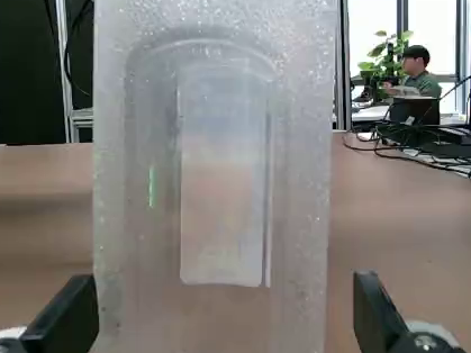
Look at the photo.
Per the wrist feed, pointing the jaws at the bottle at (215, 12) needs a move up.
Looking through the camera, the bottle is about 13 cm away.
